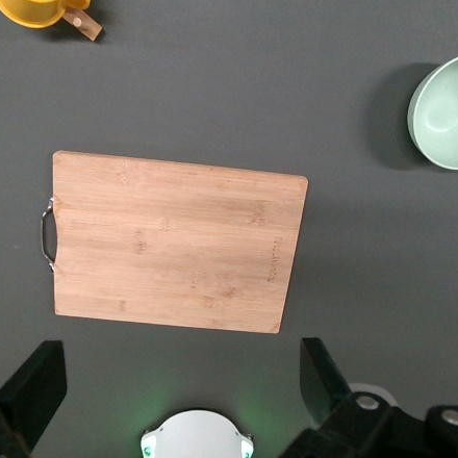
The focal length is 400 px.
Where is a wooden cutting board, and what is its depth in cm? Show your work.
Location: (176, 243)
Edge pixels: (56, 232), (294, 254)
Span in the image = √((294 − 56)² + (254 − 232)²) = 239 px
Physical span ≈ 32.8 cm
Distance from the camera = focal length × physical span / span in the image = 400 × 32.8 / 239 = 54.9 cm
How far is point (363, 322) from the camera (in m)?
0.607
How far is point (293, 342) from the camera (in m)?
0.616
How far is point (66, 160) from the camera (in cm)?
52.1
